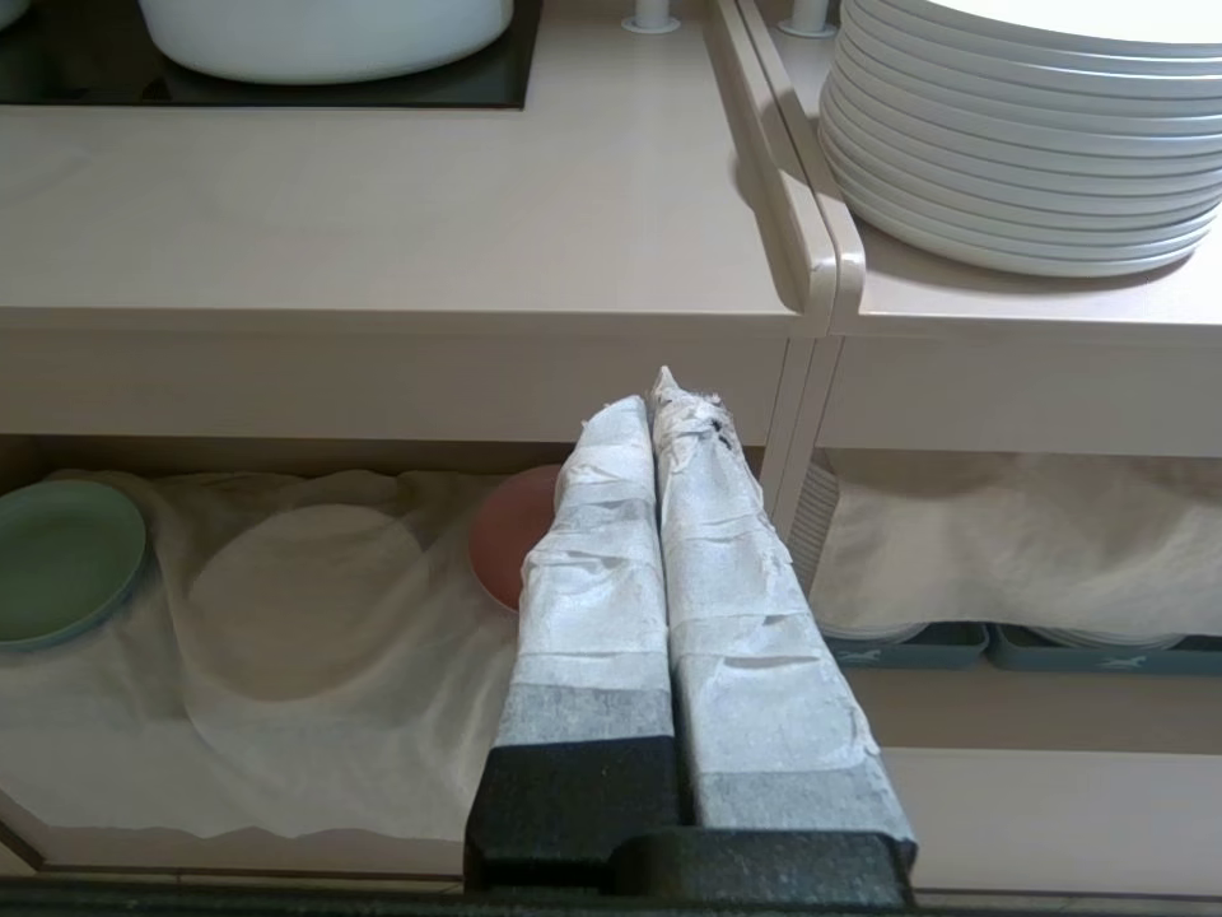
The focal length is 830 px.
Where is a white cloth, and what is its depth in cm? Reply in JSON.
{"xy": [278, 702], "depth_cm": 73.0}
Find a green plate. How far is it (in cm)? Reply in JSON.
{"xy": [40, 562], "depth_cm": 82.4}
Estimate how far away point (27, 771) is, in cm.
82.0
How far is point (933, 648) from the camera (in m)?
0.80
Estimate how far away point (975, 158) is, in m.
0.41
